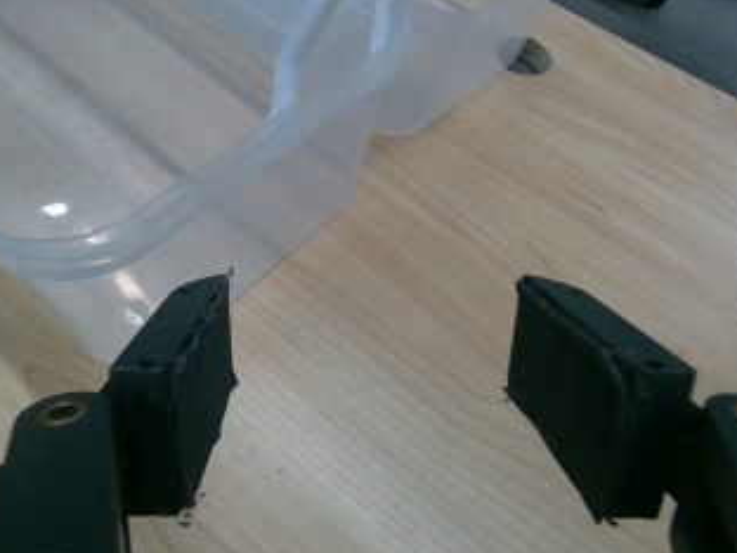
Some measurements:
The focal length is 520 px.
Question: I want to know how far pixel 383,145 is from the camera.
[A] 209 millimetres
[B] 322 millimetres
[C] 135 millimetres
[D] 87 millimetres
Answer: B

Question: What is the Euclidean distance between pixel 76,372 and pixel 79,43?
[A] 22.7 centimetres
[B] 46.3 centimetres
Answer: A

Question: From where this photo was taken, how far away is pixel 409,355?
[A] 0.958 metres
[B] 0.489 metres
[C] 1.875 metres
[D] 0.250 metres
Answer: D

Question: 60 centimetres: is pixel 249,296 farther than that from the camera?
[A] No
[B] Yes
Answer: A

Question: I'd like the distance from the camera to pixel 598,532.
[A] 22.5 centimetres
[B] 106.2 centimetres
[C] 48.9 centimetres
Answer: A

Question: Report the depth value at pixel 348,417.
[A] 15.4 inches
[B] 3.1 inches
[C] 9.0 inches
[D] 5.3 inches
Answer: C

